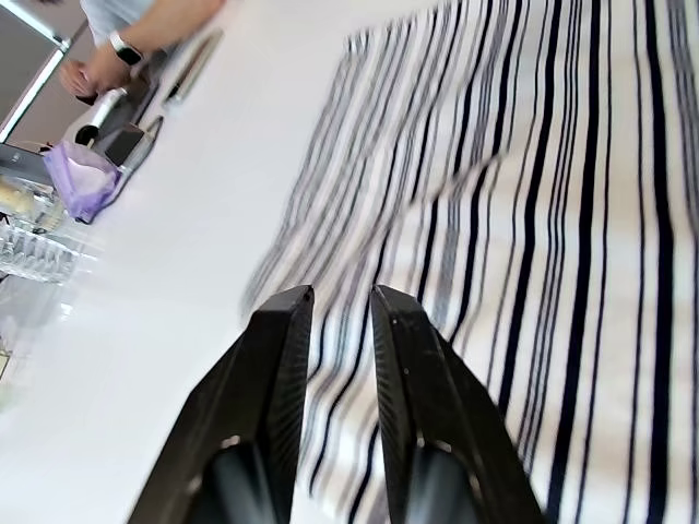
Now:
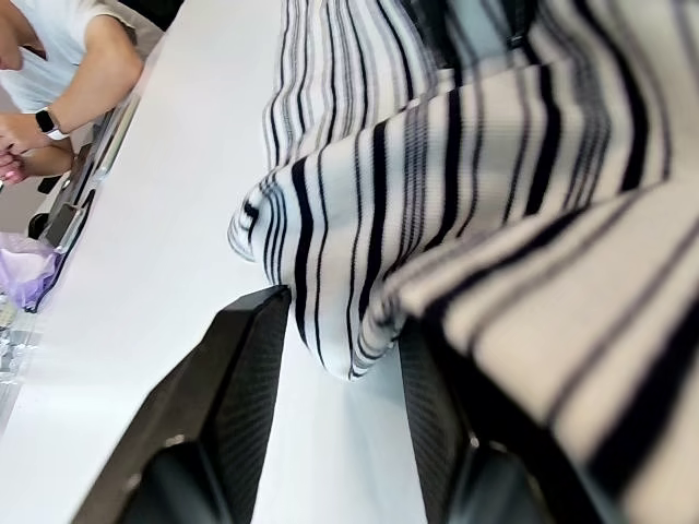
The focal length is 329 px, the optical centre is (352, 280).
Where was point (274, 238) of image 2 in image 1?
moved
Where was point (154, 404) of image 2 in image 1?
on the gripper
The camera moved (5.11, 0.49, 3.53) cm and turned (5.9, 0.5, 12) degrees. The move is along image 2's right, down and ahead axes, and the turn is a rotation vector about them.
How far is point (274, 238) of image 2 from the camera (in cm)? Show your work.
In image 1: it moved, so can't triangulate
Estimated depth ≈ 10.2 cm
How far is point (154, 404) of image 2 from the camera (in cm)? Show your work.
In image 1: it moves with the camera, so can't triangulate
Estimated depth ≈ 5.7 cm
